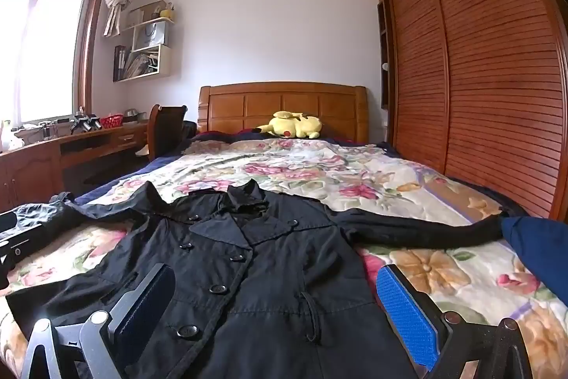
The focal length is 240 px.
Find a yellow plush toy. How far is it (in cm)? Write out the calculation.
Pixel: (289, 125)
Opposite edges: (269, 122), (320, 129)
Size in pixels = √((320 - 269)² + (129 - 122)²) = 51 px
Actual size ≈ 37.0 cm
Depth = focal length · actual size / size in pixels = 240 · 37.0 / 51 = 174.1 cm
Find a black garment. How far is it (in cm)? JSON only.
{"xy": [272, 341], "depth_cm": 20.4}
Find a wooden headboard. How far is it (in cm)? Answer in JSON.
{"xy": [235, 107], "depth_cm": 185.3}
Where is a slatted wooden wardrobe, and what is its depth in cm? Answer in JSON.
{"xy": [463, 130], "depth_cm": 74.1}
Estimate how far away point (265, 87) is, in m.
1.817
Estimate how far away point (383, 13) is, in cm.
145.6
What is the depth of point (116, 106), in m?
1.769
